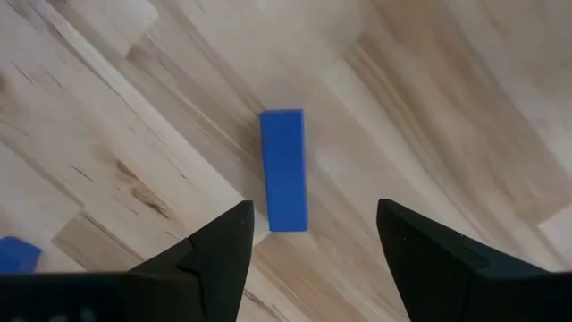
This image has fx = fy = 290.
What forward distance along the approach axis separates the fingertips from the bar at <285, 170>? Roughly is fine. Answer: 70 mm
Would you need to slide right to line up with the bar at <285, 170>? True or false? Answer: false
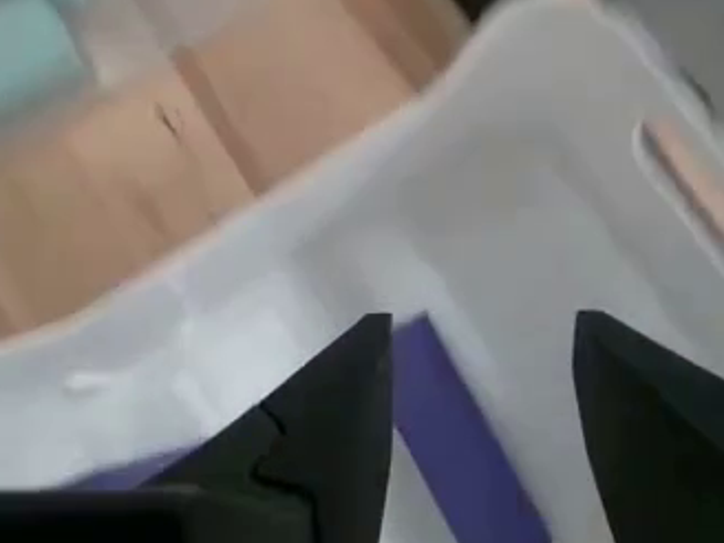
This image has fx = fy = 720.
What forward distance along the approach axis separates the fingertips from the purple block at <464, 451>? Roughly is fine. Answer: 77 mm
